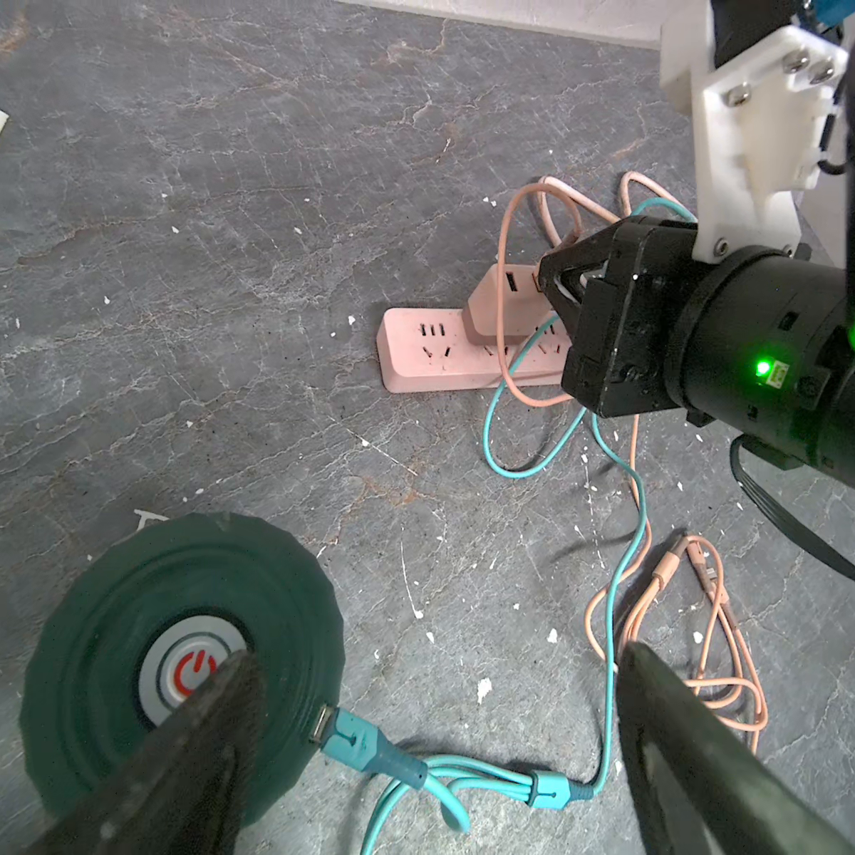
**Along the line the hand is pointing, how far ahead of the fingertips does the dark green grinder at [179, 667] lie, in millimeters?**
approximately 19mm

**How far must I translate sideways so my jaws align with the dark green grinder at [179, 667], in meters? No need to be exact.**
left by 0.07m

